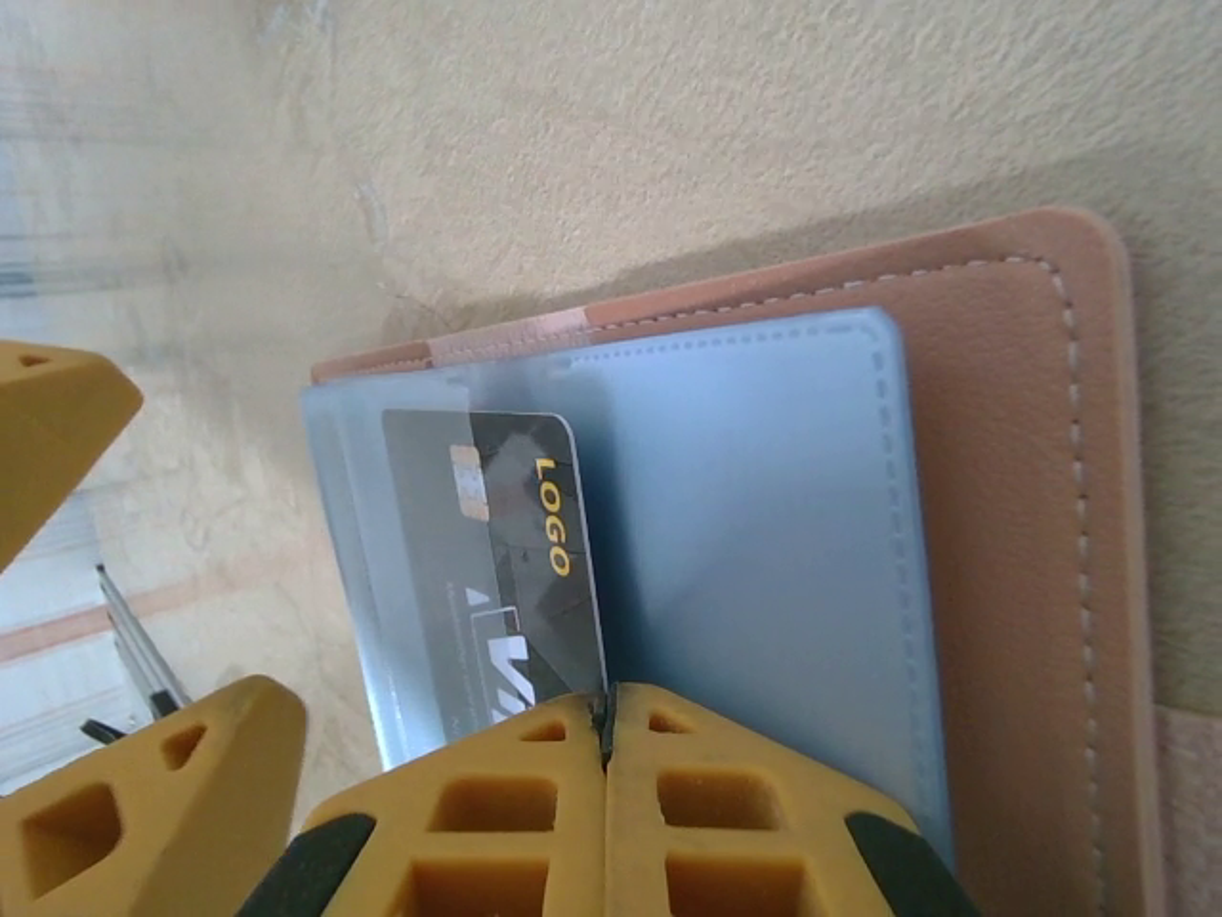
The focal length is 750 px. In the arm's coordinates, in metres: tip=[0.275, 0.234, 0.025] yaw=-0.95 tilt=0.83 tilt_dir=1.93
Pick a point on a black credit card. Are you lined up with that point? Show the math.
Black credit card: at (485, 482)
Where the gripper would land if it went straight down: (694, 678)
Offset right in the image ≈ -0.024 m
Offset up in the image ≈ 0.026 m
Image right, in the arm's axes = (cos(yaw), sin(yaw)) = (cos(-0.95), sin(-0.95)) = (0.582, -0.813)
Image up, in the arm's axes = (-sin(yaw), cos(yaw)) = (0.813, 0.582)
Move = offset right · image right + offset up · image up = -0.024 · (0.582, -0.813) + 0.026 · (0.813, 0.582) = (0.007, 0.035) m
Goal = tip + move = (0.275, 0.234) + (0.007, 0.035) = (0.282, 0.269) m
Length of the move = √(0.007² + 0.035²) = 0.036 m
Lined up (within 0.02 m)? 0.036 ≥ 0.02, so no
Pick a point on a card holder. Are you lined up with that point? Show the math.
Card holder: at (1012, 306)
Where the gripper would land if it went straight down: (694, 678)
Offset right in the image ≈ 0.035 m
Offset up in the image ≈ 0.052 m
Image right, in the arm's axes = (cos(yaw), sin(yaw)) = (cos(-0.95), sin(-0.95)) = (0.582, -0.813)
Image up, in the arm's axes = (-sin(yaw), cos(yaw)) = (0.813, 0.582)
Move = offset right · image right + offset up · image up = 0.035 · (0.582, -0.813) + 0.052 · (0.813, 0.582) = (0.063, 0.002) m
Goal = tip + move = (0.275, 0.234) + (0.063, 0.002) = (0.338, 0.236) m
Length of the move = √(0.063² + 0.002²) = 0.063 m
Lined up (within 0.02 m)? 0.063 ≥ 0.02, so no
